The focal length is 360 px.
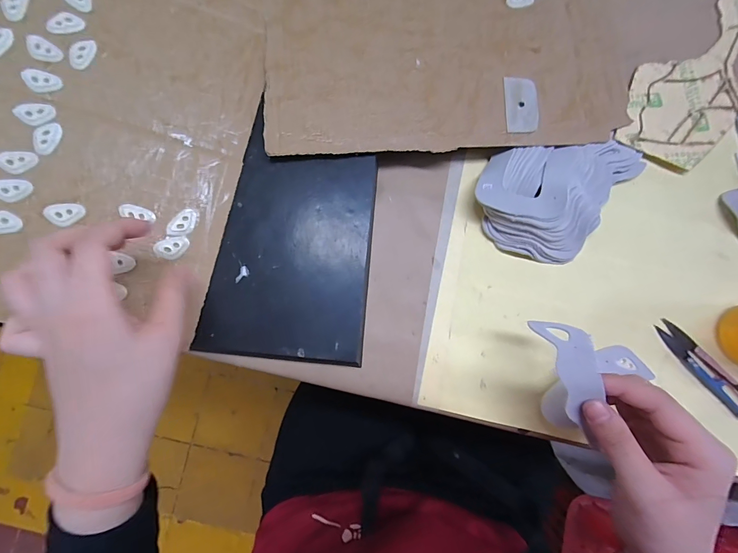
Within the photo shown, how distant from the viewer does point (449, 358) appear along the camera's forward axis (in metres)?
0.31

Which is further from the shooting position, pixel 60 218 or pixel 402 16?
pixel 402 16

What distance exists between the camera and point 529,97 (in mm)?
317

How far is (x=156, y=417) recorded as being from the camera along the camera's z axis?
0.706ft

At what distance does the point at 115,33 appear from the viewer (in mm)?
289

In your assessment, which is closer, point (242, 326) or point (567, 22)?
point (242, 326)

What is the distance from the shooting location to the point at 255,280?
0.966 ft

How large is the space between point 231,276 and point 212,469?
0.94m

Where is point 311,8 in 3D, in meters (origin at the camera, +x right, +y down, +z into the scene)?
(-0.051, -0.240, 0.323)

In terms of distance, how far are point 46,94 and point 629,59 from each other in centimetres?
49.8

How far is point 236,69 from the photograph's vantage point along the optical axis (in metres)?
0.31

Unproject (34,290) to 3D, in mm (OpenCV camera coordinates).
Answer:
(-193, 8, 208)

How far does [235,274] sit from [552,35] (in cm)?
35.6

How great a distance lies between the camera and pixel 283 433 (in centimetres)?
48.6

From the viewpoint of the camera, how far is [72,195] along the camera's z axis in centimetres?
27.5

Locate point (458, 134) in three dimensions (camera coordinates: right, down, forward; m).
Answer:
(0.077, -0.122, 0.310)

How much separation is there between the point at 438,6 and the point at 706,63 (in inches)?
10.12

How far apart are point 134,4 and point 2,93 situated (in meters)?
0.12

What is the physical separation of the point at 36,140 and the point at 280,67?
194 mm

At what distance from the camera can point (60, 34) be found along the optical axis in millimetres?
279

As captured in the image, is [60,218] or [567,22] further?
[567,22]
